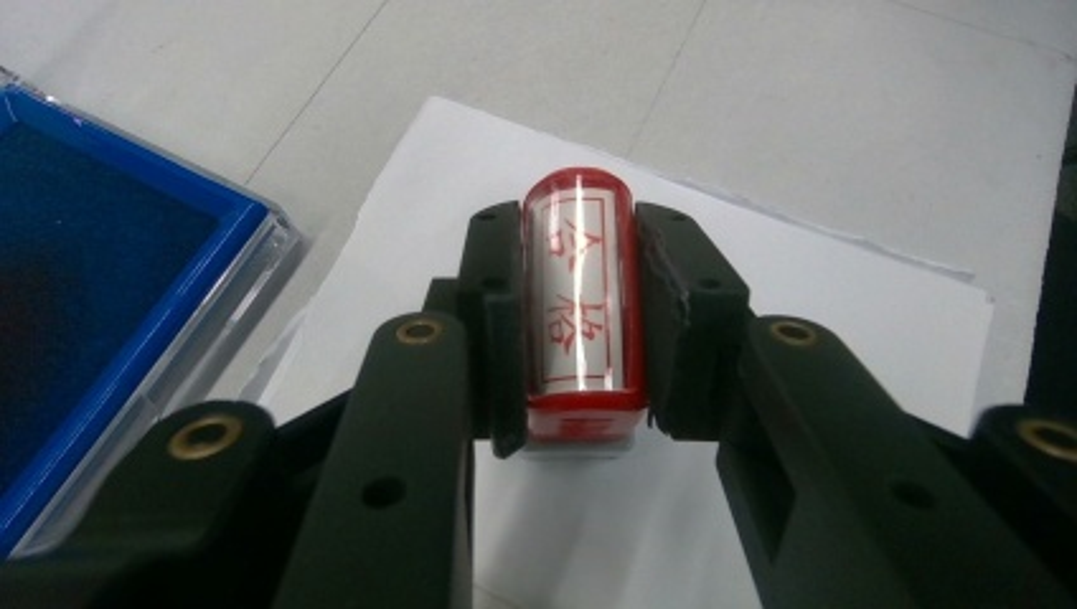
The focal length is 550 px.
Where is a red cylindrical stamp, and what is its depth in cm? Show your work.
Location: (585, 333)
Opposite edges: (579, 168), (587, 439)
Span in the image = sqrt((587 - 579)^2 + (439 - 168)^2) = 271 px
True span: about 5.3 cm
Distance = focal length * true span / span in the image = 550 * 5.3 / 271 = 10.8 cm
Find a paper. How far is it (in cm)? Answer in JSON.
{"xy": [608, 534], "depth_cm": 11.8}
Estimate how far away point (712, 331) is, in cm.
8.4
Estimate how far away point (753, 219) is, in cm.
14.4
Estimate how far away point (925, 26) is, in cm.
17.0
